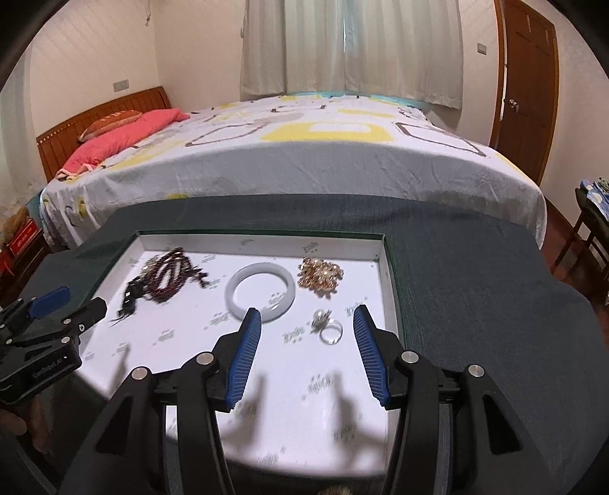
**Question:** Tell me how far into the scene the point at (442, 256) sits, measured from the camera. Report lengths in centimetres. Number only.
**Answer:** 25.9

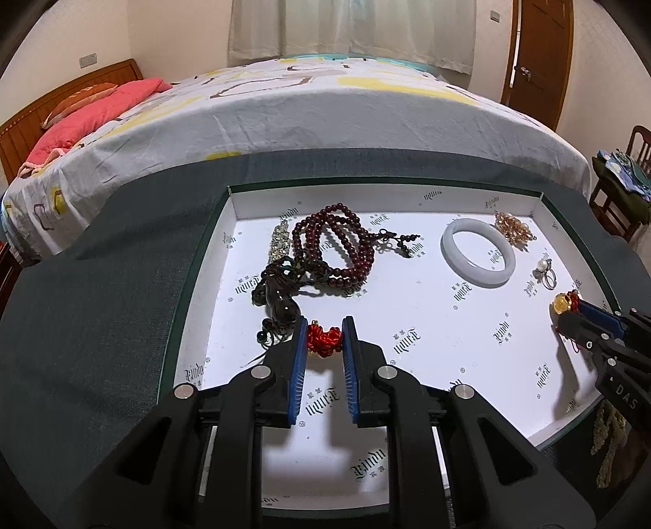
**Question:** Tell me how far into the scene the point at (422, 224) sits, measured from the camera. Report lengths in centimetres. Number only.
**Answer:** 20.2

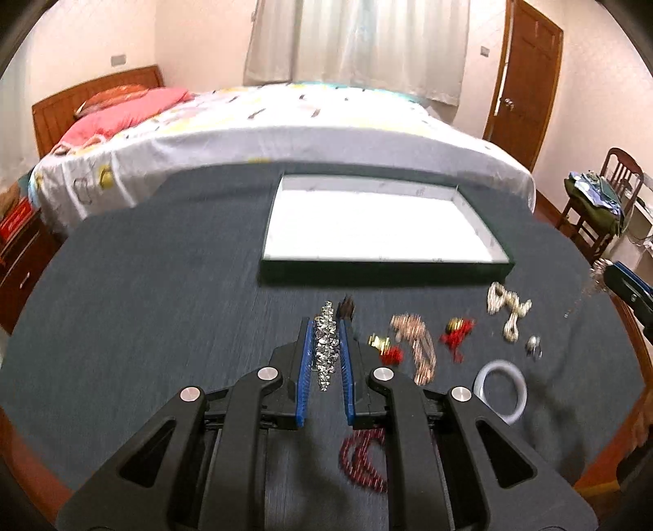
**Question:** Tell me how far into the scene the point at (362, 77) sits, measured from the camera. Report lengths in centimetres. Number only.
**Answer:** 146.3

